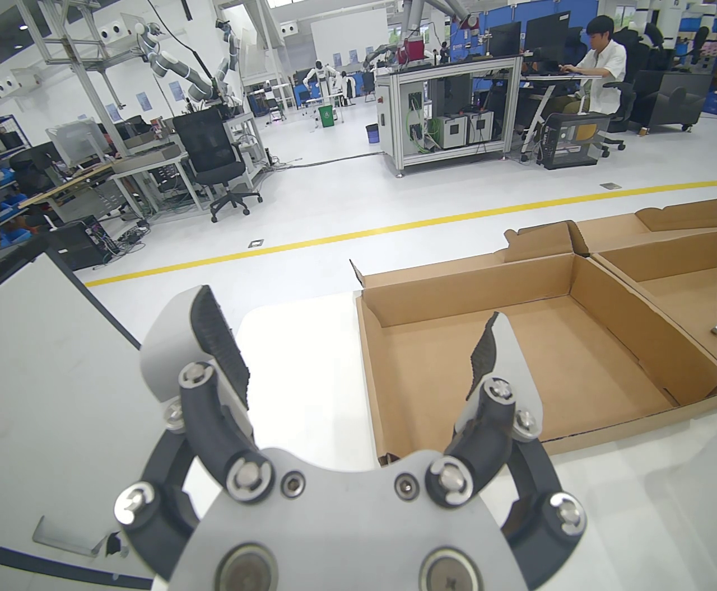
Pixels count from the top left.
When the point at (x=610, y=172) and the point at (x=345, y=461) are compared by camera distance, the farther is the point at (x=610, y=172).
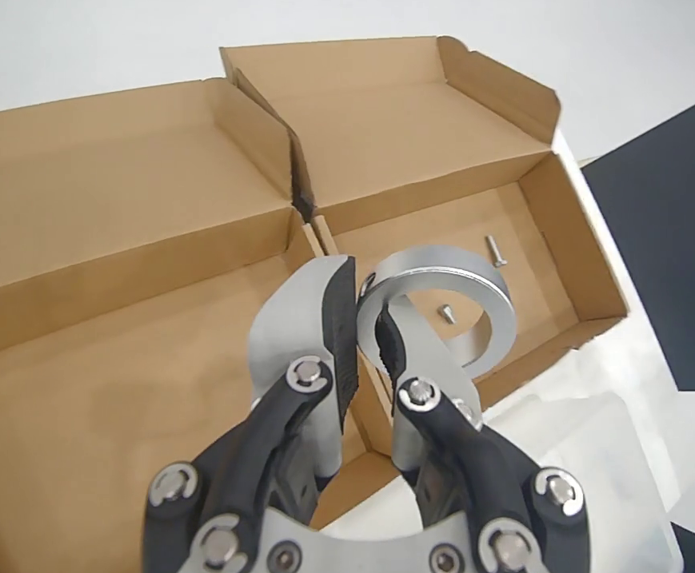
When the point at (x=544, y=219) and the point at (x=668, y=2) are compared by camera distance, the farther is the point at (x=668, y=2).
